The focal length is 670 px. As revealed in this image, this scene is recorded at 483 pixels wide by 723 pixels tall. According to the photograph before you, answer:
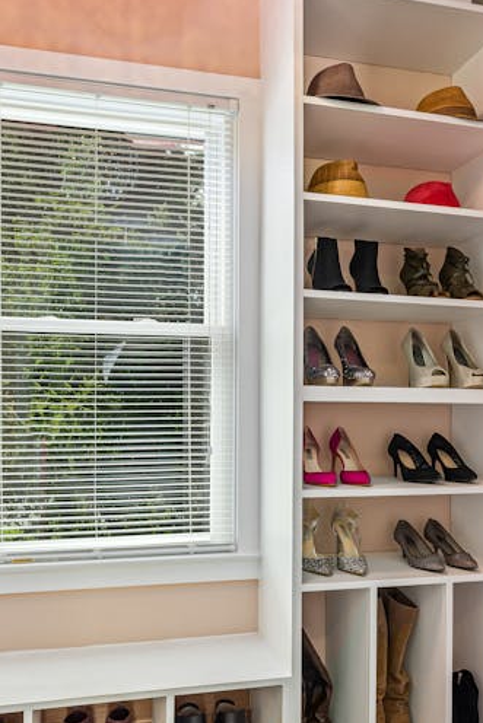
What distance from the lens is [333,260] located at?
197cm

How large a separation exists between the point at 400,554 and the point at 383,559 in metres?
0.09

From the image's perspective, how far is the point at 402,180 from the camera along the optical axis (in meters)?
2.23

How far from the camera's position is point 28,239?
197 cm

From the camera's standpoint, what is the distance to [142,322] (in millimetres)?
2006

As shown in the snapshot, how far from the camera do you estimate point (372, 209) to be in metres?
1.82

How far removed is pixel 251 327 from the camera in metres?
2.08

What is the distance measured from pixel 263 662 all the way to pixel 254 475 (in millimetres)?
539

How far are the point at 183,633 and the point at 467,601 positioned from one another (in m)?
0.89

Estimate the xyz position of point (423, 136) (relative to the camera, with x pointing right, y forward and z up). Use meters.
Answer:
(0.53, 1.97, 0.65)

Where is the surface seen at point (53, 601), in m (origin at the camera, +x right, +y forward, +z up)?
(-0.55, 1.94, -0.70)

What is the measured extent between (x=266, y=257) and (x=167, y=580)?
101cm

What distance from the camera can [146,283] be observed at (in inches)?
80.9

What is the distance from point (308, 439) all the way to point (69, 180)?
1.04 meters

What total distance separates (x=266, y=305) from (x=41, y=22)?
1049 mm

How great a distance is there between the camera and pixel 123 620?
6.51 feet

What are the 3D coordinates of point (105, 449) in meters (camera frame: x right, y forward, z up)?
(-0.40, 2.01, -0.27)

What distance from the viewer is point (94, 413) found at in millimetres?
2002
